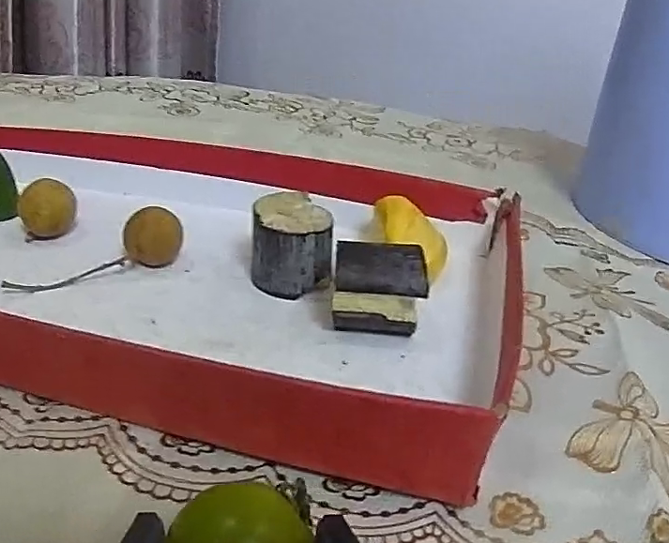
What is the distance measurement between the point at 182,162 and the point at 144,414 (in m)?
0.202

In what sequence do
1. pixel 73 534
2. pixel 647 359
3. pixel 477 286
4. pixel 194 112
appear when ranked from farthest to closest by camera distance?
pixel 194 112 → pixel 477 286 → pixel 647 359 → pixel 73 534

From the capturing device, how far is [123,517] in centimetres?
18.1

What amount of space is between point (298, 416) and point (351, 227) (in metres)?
0.187

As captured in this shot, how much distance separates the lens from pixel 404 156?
1.717 ft

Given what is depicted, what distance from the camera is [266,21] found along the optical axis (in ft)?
4.449

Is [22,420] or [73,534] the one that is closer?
[73,534]

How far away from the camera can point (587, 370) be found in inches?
10.91

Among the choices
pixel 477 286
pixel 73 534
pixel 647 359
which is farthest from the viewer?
pixel 477 286

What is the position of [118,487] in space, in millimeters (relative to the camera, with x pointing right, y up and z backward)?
(-63, -63, -191)

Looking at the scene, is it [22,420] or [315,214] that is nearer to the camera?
[22,420]

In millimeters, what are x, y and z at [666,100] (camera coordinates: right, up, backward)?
(210, 111, -398)

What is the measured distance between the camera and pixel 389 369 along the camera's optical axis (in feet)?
0.851

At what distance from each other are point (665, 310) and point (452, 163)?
0.220 metres

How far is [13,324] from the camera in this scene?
199 millimetres

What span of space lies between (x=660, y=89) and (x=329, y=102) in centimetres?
33.2

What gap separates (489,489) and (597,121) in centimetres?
33.5

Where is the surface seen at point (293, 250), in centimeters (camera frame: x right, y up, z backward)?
(-1.7, 0.9, -29.1)

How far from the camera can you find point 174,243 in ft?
1.000

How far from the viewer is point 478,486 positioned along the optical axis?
0.648 ft

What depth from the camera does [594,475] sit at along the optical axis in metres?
0.220

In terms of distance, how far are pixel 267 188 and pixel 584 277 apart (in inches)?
7.01

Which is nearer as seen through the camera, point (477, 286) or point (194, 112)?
point (477, 286)
